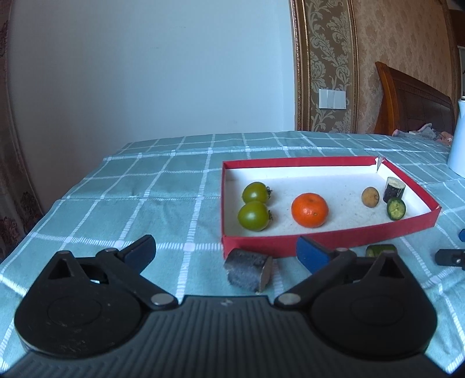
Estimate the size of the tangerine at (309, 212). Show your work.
True size ≈ 4.2 cm
Edges: (309, 192), (309, 228)
Size in pixels = 228 − 192 = 36 px
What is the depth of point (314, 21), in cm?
68.1
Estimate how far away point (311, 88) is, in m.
0.810
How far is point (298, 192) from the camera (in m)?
0.319
